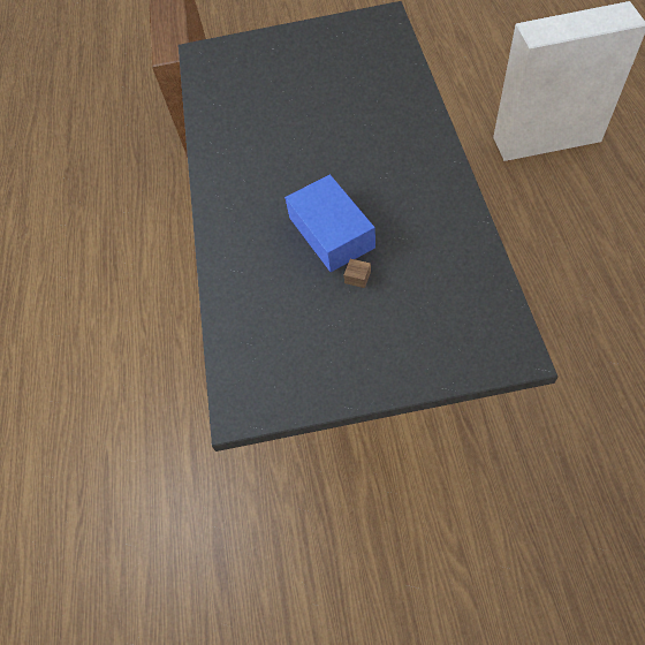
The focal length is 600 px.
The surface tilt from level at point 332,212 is 0 deg.
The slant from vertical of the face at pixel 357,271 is 89 deg.
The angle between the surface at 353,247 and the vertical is 1 deg.
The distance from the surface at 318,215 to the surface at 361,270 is 13 centimeters.
